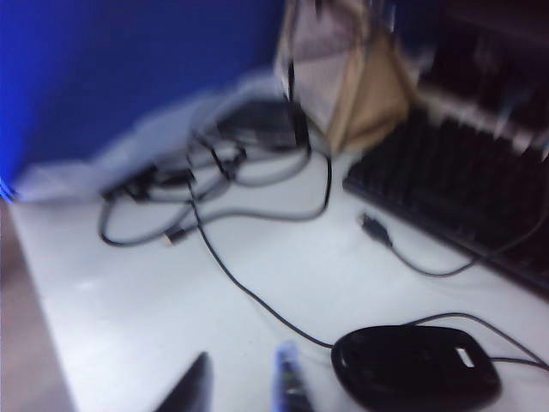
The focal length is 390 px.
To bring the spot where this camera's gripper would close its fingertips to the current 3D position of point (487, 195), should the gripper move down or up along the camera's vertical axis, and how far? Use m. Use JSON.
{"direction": "up", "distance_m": 0.045}

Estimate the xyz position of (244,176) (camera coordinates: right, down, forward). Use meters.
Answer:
(-0.040, -0.033, 0.446)

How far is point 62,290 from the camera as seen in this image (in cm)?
35.9

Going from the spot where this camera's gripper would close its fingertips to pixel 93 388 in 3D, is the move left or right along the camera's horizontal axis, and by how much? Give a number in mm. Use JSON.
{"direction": "left", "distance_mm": 129}

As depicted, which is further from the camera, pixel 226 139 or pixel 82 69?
pixel 226 139

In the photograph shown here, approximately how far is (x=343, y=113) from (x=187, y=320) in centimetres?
25.8

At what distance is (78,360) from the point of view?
1.009 ft

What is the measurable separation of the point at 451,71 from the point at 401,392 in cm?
34.9

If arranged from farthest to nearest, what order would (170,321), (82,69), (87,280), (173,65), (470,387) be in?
(173,65), (82,69), (87,280), (170,321), (470,387)

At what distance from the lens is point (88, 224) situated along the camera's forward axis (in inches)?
16.44

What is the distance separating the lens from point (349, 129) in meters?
0.43

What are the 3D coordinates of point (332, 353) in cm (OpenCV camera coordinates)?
(3.5, 9.7, 25.6)

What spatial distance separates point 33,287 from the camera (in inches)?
14.32

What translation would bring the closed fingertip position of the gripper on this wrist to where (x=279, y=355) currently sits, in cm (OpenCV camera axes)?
(0.9, 7.6, 19.9)

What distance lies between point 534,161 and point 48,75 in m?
0.47

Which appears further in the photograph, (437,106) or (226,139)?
(226,139)

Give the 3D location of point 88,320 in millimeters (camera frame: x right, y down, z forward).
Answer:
(-162, 98, 333)

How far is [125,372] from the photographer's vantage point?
29.7 centimetres

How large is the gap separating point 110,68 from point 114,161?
106 millimetres

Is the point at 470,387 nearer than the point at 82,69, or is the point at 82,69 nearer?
the point at 470,387

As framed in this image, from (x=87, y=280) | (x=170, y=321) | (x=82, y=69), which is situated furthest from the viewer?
(x=82, y=69)

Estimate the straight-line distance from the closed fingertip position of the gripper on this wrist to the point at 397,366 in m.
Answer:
0.18

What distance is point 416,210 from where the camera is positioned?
0.35m

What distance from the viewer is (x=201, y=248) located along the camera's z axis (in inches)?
14.84

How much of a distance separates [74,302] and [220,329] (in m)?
0.14

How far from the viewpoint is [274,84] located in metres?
0.49

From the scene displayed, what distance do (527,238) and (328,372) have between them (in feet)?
0.61
